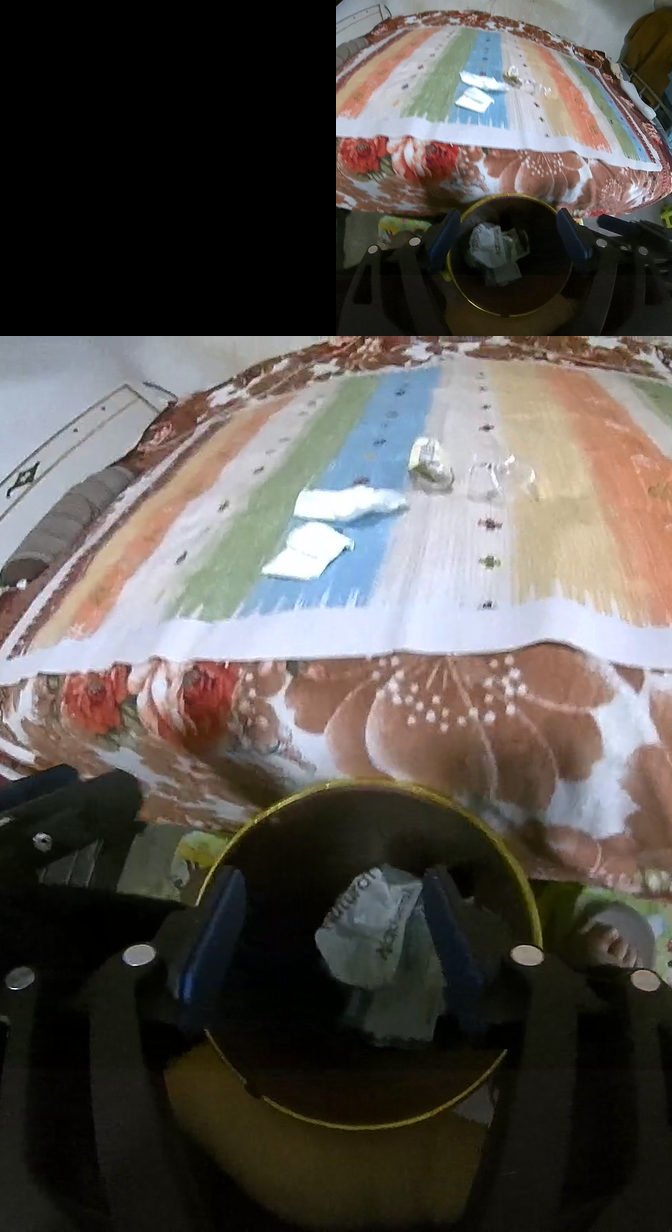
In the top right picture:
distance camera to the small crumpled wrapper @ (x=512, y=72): 39 centimeters
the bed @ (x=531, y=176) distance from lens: 28 centimeters
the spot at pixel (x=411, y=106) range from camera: 26 centimeters
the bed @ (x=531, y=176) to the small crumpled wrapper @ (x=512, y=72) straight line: 30 centimeters
